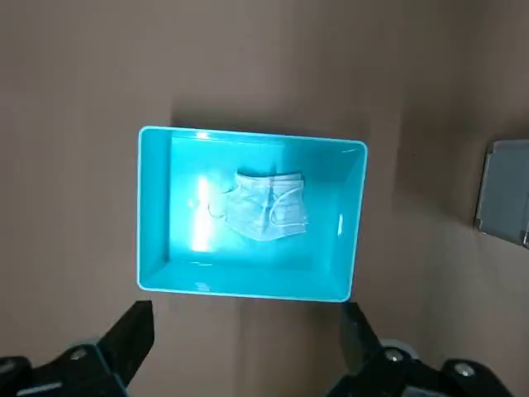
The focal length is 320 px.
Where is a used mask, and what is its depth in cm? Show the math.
Location: (265, 207)
Endpoints: (224, 207), (304, 207)
Size in the image = 304 - 224 = 80 px
Physical size: about 13.9 cm
Depth = focal length * physical size / size in the image = 320 * 13.9 / 80 = 55.6 cm
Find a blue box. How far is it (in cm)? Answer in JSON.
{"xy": [190, 252], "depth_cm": 57.3}
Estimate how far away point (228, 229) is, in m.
0.567
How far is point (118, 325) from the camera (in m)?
0.117
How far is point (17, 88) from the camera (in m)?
0.525
